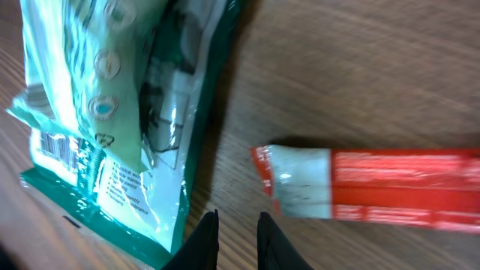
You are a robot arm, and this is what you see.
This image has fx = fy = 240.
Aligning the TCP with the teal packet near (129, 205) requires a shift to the left.
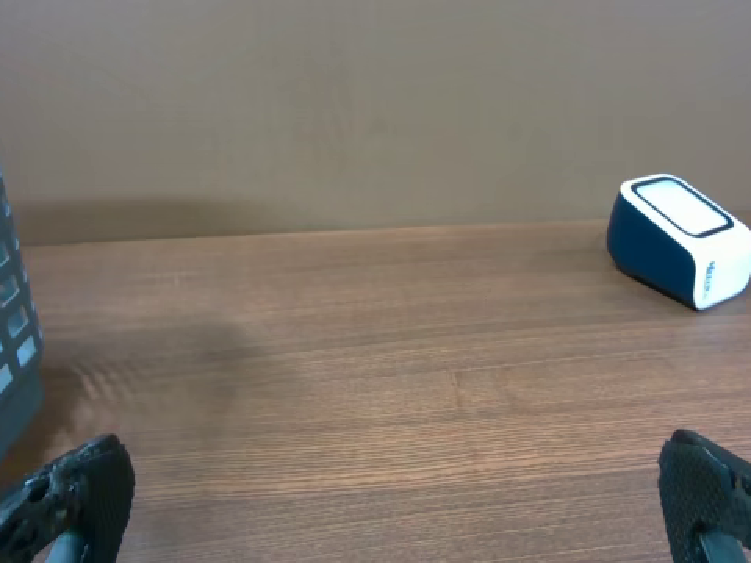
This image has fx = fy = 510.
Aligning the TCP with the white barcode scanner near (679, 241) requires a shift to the right.
